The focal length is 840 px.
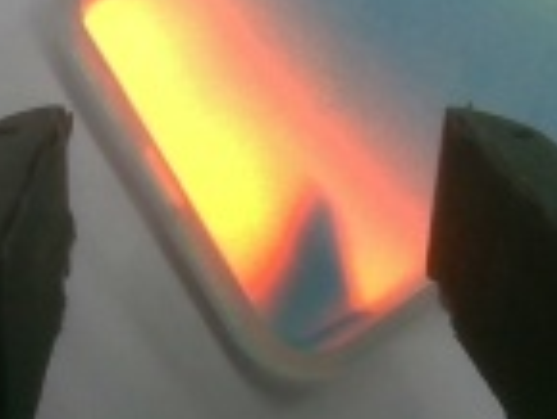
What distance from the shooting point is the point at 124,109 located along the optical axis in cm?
13.2

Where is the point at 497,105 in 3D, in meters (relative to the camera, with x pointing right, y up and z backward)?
(0.037, 0.018, -0.147)

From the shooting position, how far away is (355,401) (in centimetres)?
13.5

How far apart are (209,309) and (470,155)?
55 millimetres

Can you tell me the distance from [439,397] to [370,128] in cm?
4.4

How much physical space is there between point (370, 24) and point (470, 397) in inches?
2.46

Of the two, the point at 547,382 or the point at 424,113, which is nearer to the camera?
the point at 547,382

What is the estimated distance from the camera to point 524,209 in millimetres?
81

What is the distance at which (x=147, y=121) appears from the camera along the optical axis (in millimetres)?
132

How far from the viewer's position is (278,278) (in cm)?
13.4

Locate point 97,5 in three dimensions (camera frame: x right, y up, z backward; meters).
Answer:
(-0.030, 0.033, -0.133)

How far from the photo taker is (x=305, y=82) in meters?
0.139

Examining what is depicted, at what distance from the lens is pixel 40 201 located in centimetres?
8.5

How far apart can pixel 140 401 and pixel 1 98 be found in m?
0.052

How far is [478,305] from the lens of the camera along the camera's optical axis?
9.1cm

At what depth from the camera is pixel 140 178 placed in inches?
5.17

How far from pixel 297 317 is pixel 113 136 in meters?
0.040

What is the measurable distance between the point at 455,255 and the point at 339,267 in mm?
42

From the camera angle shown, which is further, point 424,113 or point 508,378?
point 424,113

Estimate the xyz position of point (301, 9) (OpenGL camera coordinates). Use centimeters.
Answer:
(0.4, 3.4, -14.1)
